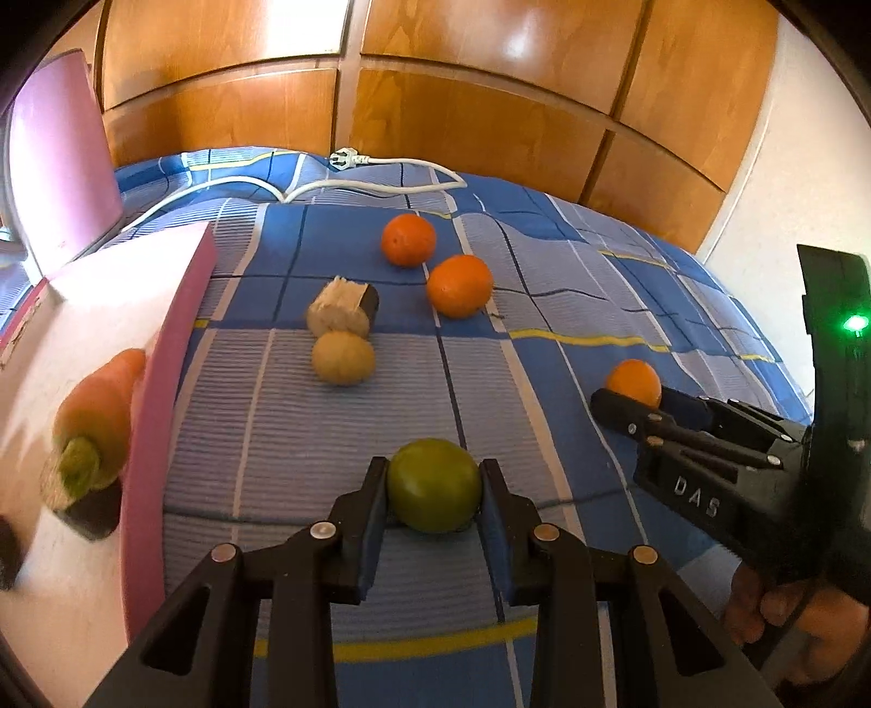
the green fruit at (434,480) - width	1.2 inches
